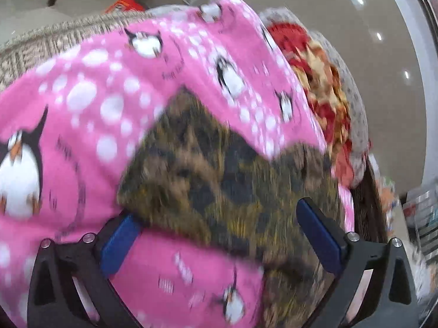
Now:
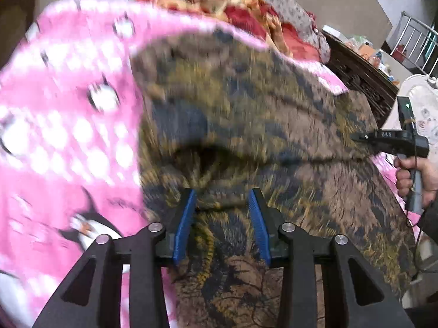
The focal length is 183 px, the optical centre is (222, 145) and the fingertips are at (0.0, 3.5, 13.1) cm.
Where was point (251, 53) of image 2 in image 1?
[329, 189]
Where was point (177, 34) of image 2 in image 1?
[310, 147]
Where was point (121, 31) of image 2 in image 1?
[284, 111]
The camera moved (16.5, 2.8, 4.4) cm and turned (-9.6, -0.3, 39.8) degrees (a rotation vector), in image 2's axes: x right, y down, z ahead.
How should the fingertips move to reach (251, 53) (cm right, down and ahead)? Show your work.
Match in image 1: (329, 189)
Lens distortion: too large to triangulate
Depth ≈ 28.0 cm
Right of the camera ≈ 4.9 cm
Down from the camera ≈ -15.7 cm
Offset = (right, down, depth) − fingertips = (4.9, -15.7, 28.0) − (0.0, 3.5, 13.1) = (4.9, -19.2, 14.9) cm
Would the fingertips close on that exact spot? no
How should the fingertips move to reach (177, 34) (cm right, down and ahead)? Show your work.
Match in image 1: (310, 147)
Lens distortion: too large to triangulate
Depth ≈ 22.3 cm
Right of the camera ≈ -6.5 cm
Down from the camera ≈ -16.2 cm
Offset = (right, down, depth) − fingertips = (-6.5, -16.2, 22.3) − (0.0, 3.5, 13.1) = (-6.5, -19.7, 9.2) cm
Would the fingertips close on that exact spot? no
